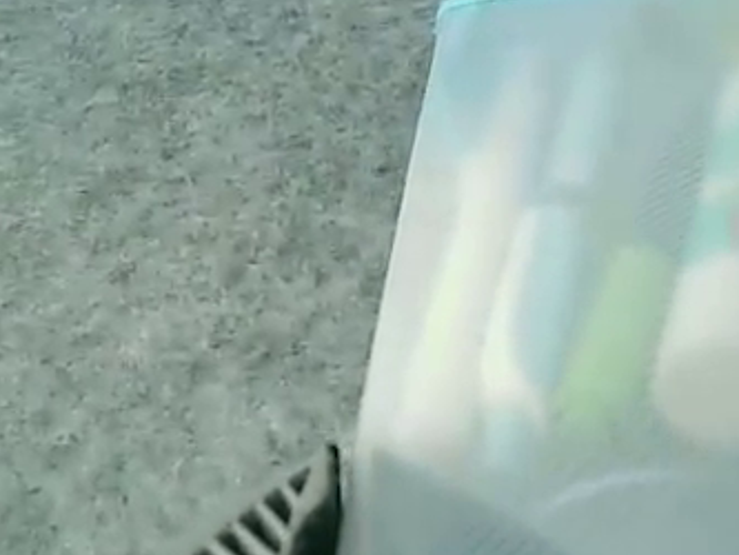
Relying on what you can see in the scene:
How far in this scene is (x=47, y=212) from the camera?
0.25 m

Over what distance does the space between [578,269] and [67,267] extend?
12.7 centimetres

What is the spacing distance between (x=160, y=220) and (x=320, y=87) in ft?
0.17

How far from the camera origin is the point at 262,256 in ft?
0.76

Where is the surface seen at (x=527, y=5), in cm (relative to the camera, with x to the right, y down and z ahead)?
(3.9, -6.7, 24.6)

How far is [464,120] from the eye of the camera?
205 mm

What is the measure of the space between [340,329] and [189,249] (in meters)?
0.04

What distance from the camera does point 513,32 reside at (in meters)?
0.22

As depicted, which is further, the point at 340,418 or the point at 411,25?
the point at 411,25

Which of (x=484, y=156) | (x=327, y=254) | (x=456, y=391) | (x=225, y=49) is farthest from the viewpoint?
(x=225, y=49)

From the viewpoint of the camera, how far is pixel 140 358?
8.89 inches

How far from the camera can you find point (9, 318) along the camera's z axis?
9.44 inches

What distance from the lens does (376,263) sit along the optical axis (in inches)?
8.77

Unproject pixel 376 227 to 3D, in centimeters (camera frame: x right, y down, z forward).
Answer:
(0.2, -1.1, 22.7)

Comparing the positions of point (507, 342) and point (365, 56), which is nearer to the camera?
point (507, 342)

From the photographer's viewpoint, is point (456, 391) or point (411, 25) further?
point (411, 25)

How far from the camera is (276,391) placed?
213mm

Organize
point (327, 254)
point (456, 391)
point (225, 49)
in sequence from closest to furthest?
point (456, 391) < point (327, 254) < point (225, 49)

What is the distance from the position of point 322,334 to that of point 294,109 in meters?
0.06

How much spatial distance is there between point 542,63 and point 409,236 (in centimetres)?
4.8

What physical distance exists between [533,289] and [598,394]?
2.4cm

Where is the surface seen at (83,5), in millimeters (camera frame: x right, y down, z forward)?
(-79, -75, 289)

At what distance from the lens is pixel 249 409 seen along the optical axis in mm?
213
